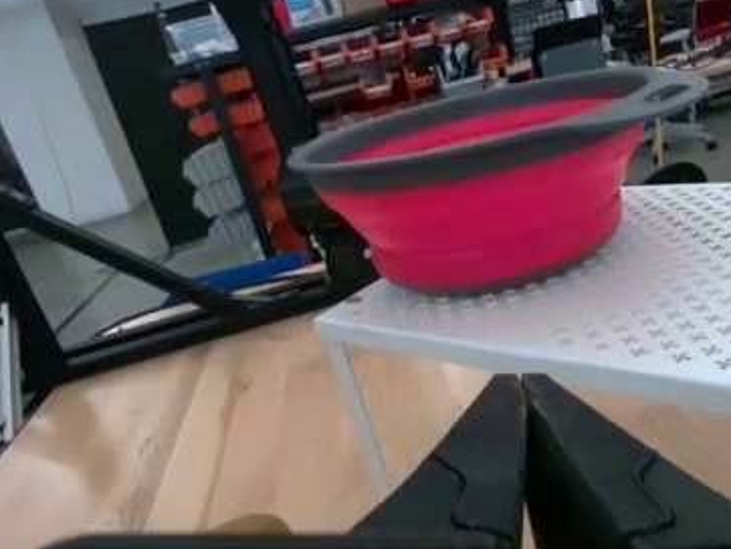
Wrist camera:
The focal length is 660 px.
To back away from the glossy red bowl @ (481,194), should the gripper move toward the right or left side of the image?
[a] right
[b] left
[b]
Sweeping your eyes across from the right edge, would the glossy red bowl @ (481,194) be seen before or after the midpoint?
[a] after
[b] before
[b]
